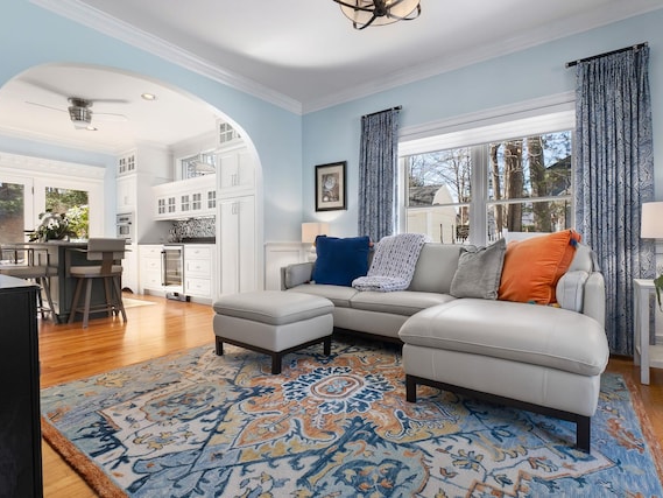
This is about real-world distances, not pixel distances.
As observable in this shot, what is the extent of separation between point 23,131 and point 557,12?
23.2 feet

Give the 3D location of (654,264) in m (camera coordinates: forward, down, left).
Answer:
(2.48, 0.11, -2.29)

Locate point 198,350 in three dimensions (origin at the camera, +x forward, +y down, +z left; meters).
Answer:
(2.94, 0.81, 1.06)

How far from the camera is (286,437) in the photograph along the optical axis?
1.58 metres

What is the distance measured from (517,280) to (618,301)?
2.99 feet

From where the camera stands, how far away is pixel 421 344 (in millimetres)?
1834

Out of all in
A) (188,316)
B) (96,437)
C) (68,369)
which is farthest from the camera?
(188,316)

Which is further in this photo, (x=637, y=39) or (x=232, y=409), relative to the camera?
(x=637, y=39)

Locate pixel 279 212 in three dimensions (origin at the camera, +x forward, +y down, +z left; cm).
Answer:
(445, -44, 63)

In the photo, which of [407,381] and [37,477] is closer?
[37,477]

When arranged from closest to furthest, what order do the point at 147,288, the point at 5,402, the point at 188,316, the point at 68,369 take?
the point at 5,402
the point at 68,369
the point at 188,316
the point at 147,288

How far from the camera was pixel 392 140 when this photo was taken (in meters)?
3.82

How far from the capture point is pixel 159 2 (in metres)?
2.73

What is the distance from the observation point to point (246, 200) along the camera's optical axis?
450cm

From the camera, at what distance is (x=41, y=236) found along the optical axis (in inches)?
170

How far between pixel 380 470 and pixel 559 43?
11.2ft

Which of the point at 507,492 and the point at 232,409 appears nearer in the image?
the point at 507,492

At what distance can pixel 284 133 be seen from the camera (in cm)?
452

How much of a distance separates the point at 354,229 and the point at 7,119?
519 cm

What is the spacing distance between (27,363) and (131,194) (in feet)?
20.2

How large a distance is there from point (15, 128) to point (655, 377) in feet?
26.3

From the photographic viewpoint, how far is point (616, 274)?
8.48 ft

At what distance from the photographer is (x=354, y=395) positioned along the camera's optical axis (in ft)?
6.57
